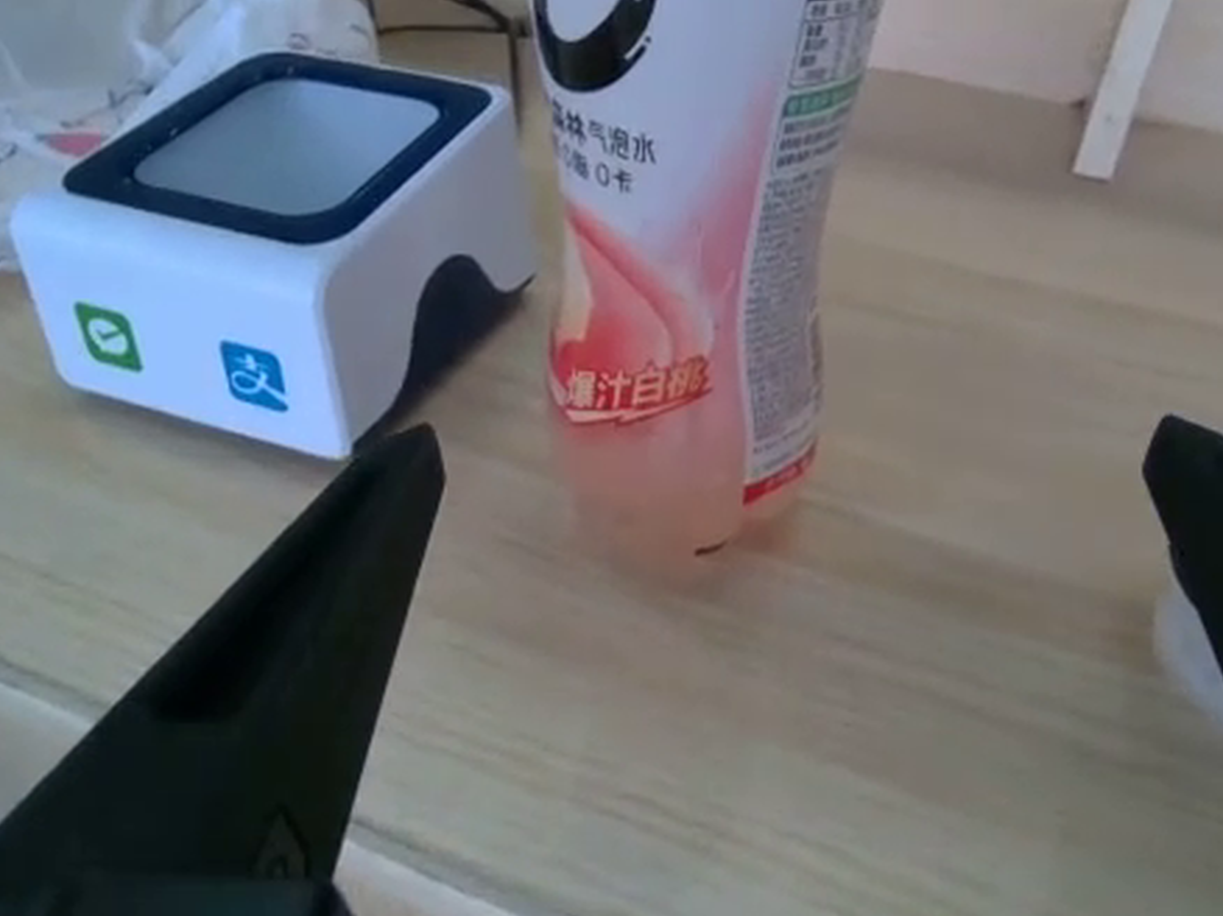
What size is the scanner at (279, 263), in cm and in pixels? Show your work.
Physical span ≈ 14.0 cm
Edge pixels: (87, 392), (510, 110)
Span in pixels = √((510 - 87)² + (392 - 110)²) = 508 px
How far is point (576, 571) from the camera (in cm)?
23.0
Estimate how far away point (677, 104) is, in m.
0.152
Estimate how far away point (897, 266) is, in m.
0.370
